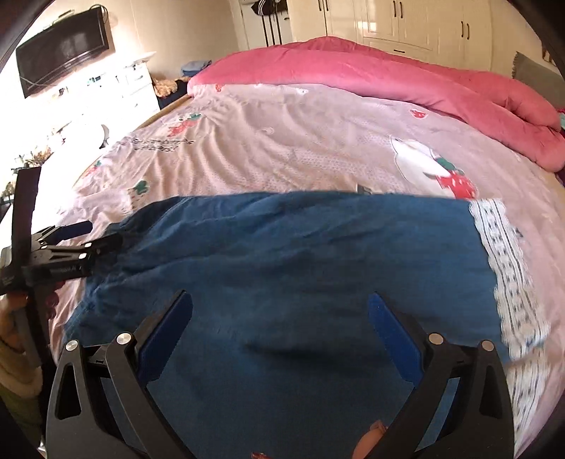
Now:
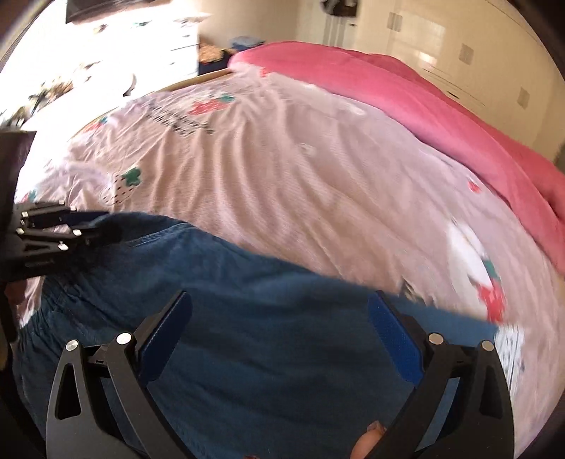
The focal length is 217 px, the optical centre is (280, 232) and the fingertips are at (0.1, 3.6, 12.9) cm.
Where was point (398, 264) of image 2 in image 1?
[353, 177]
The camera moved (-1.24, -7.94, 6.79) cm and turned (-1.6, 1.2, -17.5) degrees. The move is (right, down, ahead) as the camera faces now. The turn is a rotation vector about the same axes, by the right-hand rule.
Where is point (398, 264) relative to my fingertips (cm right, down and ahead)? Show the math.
In image 1: (353, 177)
Lens distortion: too large to triangulate
Depth: about 19.1 cm
Right of the camera: about 11.8 cm
Down from the camera: about 3.2 cm
Offset = (right, down, depth) - fingertips = (11.8, 3.2, 19.1) - (0.1, 3.6, 12.9) = (11.7, -0.4, 6.2) cm
Is that point where the fingertips would close? no
